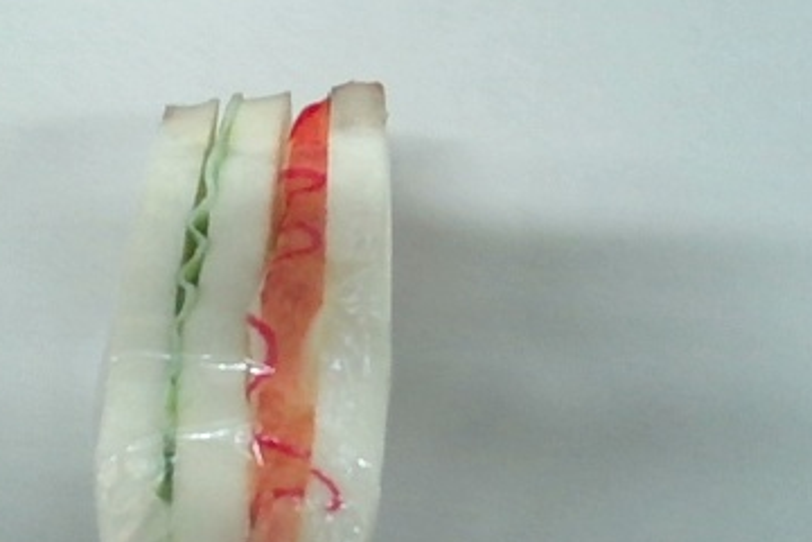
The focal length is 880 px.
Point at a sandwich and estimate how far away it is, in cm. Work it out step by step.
Location: (246, 421)
Edges: (95, 476), (376, 499)
Size in pixels = √((376 − 95)² + (499 − 476)²) = 282 px
True size ≈ 4.5 cm
Depth = focal length × true size / size in pixels = 880 × 4.5 / 282 = 14.0 cm
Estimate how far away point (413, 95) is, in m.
0.239
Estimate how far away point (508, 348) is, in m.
0.263
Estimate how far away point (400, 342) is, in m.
0.262
